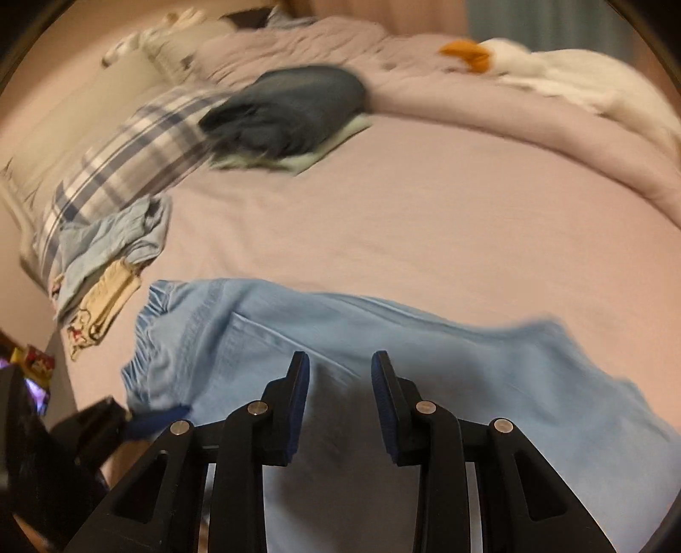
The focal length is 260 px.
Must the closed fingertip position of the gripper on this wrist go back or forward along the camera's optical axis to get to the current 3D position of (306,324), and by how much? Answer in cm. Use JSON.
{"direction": "forward", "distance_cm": 3.3}

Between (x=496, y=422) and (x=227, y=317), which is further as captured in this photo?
(x=227, y=317)

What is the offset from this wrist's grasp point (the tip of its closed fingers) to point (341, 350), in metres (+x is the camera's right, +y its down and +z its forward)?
(-0.001, -0.003, 0.021)

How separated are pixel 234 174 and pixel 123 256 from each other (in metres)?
0.208

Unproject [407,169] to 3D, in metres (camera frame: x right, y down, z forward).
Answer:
(0.077, -0.141, 0.273)

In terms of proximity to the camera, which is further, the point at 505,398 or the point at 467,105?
the point at 467,105

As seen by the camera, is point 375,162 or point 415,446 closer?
point 415,446

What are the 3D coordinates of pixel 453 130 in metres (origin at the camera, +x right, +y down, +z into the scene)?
(0.168, -0.242, 0.313)

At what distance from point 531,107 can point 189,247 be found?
497 millimetres

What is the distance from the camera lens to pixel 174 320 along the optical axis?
16.8 cm

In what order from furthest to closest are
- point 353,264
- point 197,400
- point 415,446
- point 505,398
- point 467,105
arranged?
point 467,105 > point 353,264 > point 197,400 > point 505,398 > point 415,446

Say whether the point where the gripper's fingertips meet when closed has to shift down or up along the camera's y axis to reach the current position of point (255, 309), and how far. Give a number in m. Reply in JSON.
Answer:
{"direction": "up", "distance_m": 0.025}

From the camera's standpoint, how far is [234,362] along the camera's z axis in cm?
15.9

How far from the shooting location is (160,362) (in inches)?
5.96

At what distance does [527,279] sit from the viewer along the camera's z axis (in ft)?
0.549

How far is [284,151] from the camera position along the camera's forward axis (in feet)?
0.898

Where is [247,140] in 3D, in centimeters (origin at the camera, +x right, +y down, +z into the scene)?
(-11.1, -18.0, 26.1)

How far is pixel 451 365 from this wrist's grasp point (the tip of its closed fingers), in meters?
0.061

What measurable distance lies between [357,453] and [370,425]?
1.7 cm

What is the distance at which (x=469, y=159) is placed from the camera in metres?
0.268

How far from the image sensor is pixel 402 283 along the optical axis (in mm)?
189

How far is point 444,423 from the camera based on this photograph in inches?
2.72

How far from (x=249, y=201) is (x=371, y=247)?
179 millimetres

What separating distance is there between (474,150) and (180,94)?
0.584 m

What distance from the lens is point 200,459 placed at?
0.061 metres

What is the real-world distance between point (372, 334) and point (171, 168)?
0.464 m

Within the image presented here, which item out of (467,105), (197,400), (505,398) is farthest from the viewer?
(467,105)
